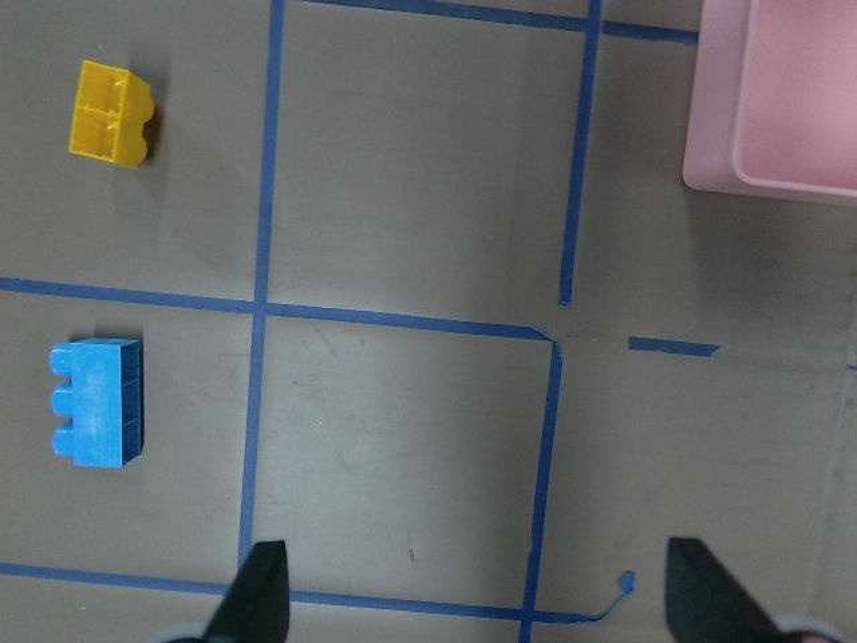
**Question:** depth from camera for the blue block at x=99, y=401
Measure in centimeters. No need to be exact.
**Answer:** 46

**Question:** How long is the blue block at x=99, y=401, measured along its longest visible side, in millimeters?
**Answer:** 97

